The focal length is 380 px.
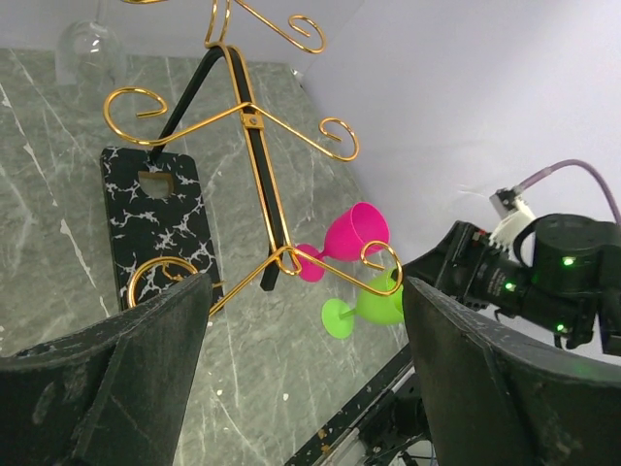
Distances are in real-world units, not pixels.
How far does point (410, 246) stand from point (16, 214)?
29.23 inches

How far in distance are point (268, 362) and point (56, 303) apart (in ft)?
0.962

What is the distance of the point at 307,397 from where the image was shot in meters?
0.591

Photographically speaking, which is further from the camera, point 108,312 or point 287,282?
point 287,282

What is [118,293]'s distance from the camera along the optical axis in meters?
0.480

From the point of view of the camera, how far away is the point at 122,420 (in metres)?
0.081

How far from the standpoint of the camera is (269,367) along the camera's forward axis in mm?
575

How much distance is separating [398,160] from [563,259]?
0.554 meters

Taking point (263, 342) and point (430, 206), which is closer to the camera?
point (263, 342)

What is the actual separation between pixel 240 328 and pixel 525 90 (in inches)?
24.79

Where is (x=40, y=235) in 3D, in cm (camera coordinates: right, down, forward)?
(-33.3, 0.0, 46.5)

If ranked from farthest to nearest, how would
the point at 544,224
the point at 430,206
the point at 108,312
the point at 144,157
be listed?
the point at 430,206 > the point at 144,157 > the point at 108,312 > the point at 544,224

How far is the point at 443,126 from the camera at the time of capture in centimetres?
76.9

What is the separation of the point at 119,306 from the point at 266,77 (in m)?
0.607

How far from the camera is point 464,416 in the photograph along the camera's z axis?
0.297ft

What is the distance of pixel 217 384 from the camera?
0.519 m

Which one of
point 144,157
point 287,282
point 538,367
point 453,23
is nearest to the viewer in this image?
point 538,367

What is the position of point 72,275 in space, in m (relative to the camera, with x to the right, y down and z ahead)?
(-0.295, 0.049, 0.468)

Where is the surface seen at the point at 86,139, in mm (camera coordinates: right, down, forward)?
(-325, -141, 550)

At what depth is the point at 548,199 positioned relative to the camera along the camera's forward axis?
682 mm

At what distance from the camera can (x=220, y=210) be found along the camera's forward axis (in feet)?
2.098

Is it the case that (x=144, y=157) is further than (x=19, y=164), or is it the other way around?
(x=144, y=157)

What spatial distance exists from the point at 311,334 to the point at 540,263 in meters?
0.387
